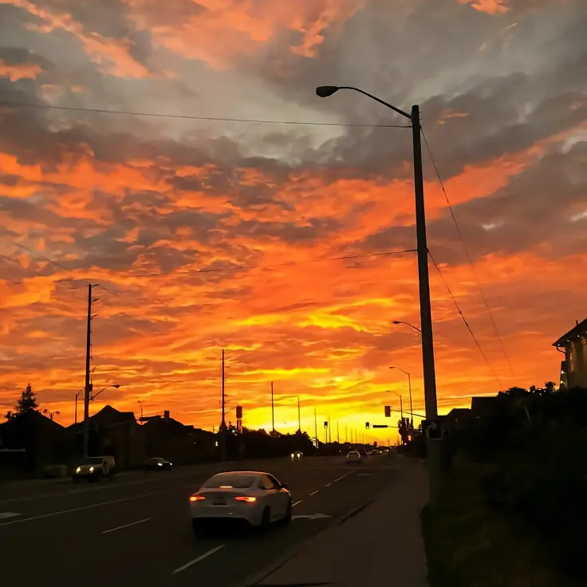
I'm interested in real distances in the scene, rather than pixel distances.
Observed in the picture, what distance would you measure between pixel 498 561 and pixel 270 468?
55.9 m

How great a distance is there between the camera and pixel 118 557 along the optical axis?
47.3 feet

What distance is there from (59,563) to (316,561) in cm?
461

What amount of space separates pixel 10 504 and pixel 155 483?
1442cm

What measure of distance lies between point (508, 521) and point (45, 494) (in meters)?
28.8

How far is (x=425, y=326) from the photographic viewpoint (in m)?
18.0

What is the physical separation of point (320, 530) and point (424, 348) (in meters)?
5.22

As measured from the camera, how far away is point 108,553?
48.8 ft

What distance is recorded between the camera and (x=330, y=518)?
2192cm

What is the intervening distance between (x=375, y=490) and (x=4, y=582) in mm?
24265

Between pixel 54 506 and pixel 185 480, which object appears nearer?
pixel 54 506

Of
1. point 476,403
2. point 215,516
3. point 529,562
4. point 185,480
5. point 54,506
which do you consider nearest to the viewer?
point 529,562

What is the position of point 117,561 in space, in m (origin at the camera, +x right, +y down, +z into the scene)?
(-3.16, 4.82, 13.84)

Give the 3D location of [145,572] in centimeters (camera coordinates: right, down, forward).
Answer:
(-245, 462, 1278)

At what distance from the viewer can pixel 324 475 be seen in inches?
2013

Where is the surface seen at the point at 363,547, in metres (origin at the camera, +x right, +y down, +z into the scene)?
(1.34, 4.88, 14.82)

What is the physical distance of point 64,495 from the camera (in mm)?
34688

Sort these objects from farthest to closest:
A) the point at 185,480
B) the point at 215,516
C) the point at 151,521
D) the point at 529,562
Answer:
the point at 185,480 > the point at 151,521 > the point at 215,516 > the point at 529,562

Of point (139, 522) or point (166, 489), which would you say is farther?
point (166, 489)

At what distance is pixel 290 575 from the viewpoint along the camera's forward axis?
11734 millimetres

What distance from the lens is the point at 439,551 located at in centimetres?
1259

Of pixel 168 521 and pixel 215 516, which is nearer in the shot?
pixel 215 516

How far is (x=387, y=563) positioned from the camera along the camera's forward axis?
12.7 metres
